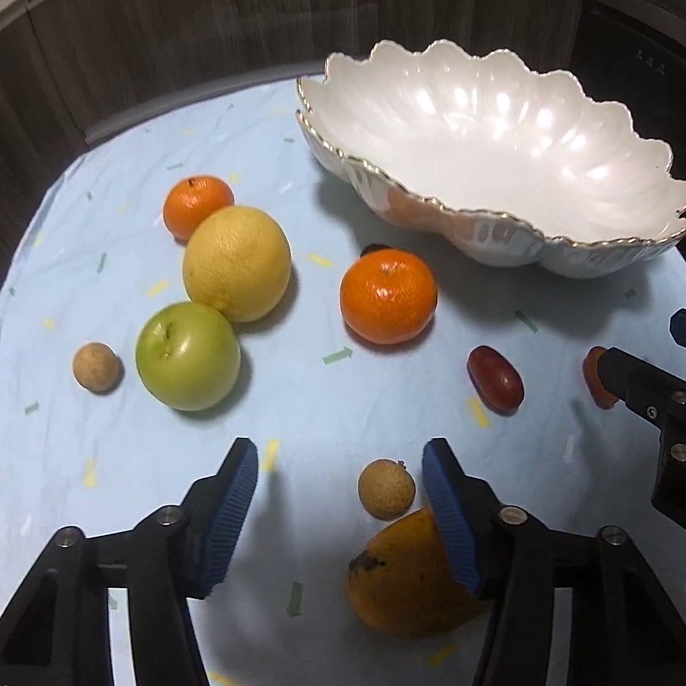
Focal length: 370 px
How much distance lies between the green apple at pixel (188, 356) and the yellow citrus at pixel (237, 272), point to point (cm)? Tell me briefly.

Somewhere around 4.3 cm.

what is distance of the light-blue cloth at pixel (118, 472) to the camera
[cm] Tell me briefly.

15.1 cm, roughly.

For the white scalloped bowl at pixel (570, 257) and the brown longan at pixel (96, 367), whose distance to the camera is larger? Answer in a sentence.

My answer is the brown longan.

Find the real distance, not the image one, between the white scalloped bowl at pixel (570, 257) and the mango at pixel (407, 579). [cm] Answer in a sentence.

They're about 14.7 cm apart.

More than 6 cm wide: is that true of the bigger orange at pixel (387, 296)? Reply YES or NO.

NO

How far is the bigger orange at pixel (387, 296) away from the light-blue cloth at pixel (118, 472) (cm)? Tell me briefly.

Somewhere around 15.5 cm.

